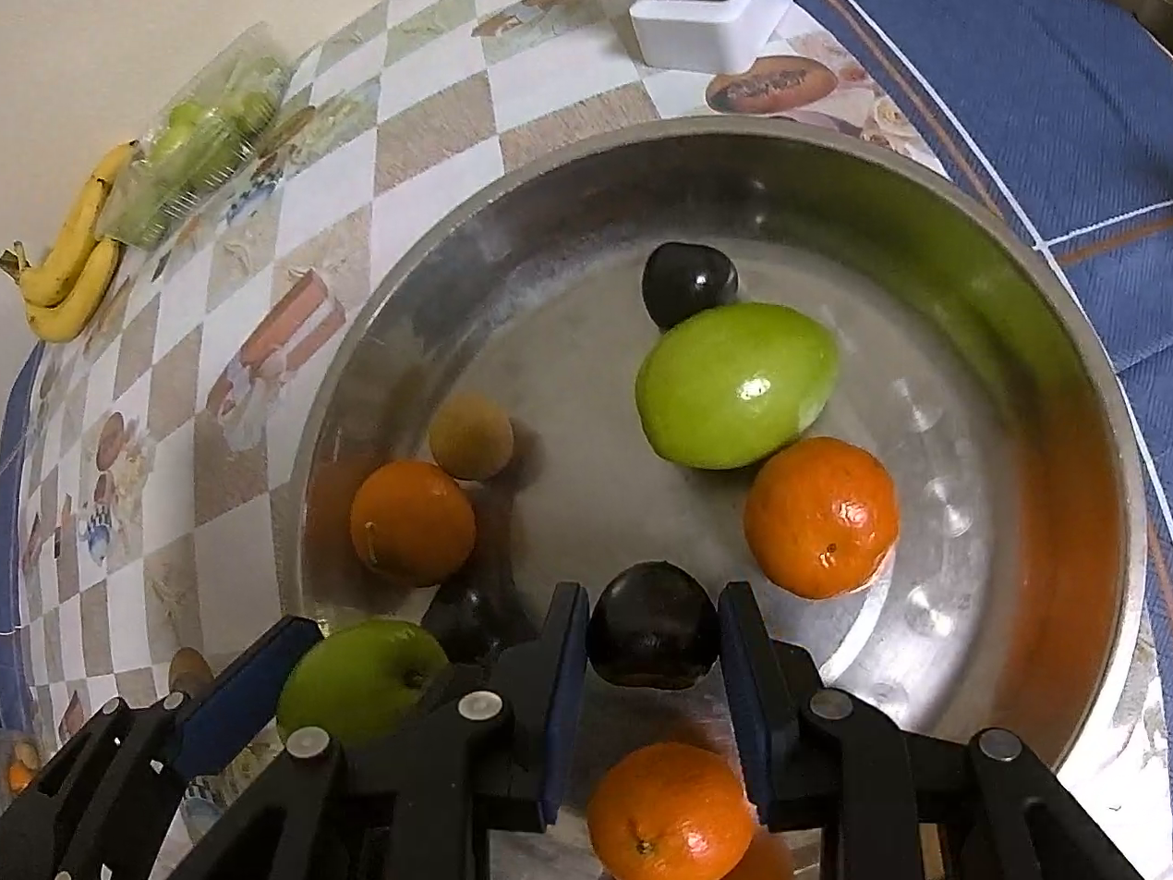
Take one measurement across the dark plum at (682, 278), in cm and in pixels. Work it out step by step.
Physical span ≈ 2.7 cm
Edge pixels: (642, 297), (728, 259)
Apparent span = √((728 − 642)² + (297 − 259)²) = 94 px
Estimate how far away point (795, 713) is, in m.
0.08
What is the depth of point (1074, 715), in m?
0.09
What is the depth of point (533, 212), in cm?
16.3
